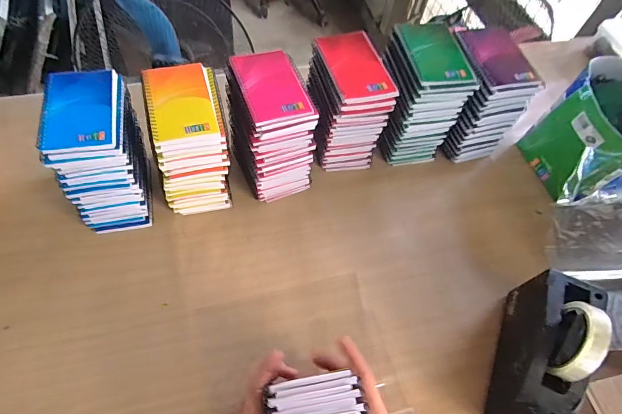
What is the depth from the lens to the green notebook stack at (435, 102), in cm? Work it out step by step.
Edges: (429, 23), (429, 161)
True span parallel to the image plane ≈ 23.3 cm
Span in pixels = 161 − 23 = 138 px
Focal length ≈ 360 px
Depth = focal length × true span ÷ span in pixels = 360 × 23.3 ÷ 138 = 60.8 cm
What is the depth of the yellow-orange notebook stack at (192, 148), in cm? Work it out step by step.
Edges: (178, 65), (203, 213)
True span parallel to the image plane ≈ 22.0 cm
Span in pixels = √((203 − 178)² + (213 − 65)²) = 150 px
Depth = focal length × true span ÷ span in pixels = 360 × 22.0 ÷ 150 = 52.8 cm
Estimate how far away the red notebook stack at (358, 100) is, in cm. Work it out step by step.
Edges: (345, 32), (363, 169)
True span parallel to the image plane ≈ 22.2 cm
Span in pixels = √((363 − 345)² + (169 − 32)²) = 138 px
Depth = focal length × true span ÷ span in pixels = 360 × 22.2 ÷ 138 = 57.9 cm
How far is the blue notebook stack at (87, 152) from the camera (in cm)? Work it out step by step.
Edges: (81, 72), (104, 232)
True span parallel to the image plane ≈ 23.0 cm
Span in pixels = √((104 − 81)² + (232 − 72)²) = 162 px
Depth = focal length × true span ÷ span in pixels = 360 × 23.0 ÷ 162 = 51.1 cm
